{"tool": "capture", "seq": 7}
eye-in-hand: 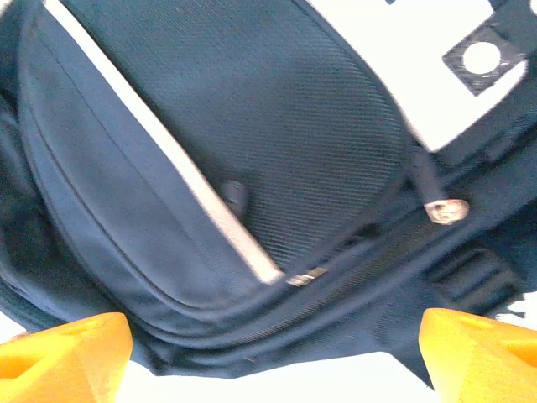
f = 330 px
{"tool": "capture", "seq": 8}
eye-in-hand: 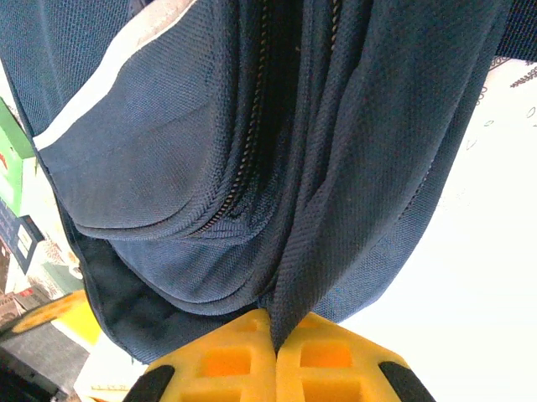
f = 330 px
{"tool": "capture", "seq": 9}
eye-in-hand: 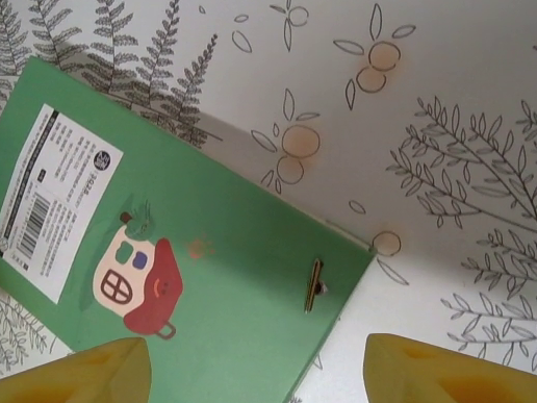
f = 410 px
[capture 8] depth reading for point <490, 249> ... 134 millimeters
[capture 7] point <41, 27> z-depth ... 197 millimeters
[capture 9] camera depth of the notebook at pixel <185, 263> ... 131 millimeters
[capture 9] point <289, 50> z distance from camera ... 136 millimeters
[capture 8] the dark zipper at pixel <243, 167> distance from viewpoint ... 102 millimeters
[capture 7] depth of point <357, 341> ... 173 millimeters
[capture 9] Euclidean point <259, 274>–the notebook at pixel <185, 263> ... 25 millimeters
